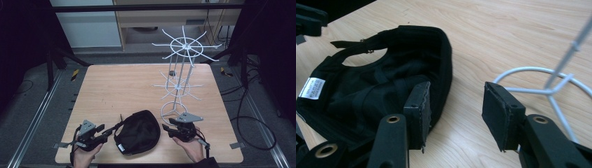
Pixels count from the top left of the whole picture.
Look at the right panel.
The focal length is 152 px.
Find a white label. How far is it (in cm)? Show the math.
Pixel: (311, 87)
Edges: (308, 98), (316, 77)
Apparent size = √((316 - 308)² + (98 - 77)²) = 22 px
True size ≈ 3.0 cm
Distance = focal length · true size / apparent size = 152 · 3.0 / 22 = 20.7 cm
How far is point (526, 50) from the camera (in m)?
0.257
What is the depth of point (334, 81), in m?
0.236
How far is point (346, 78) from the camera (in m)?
0.243
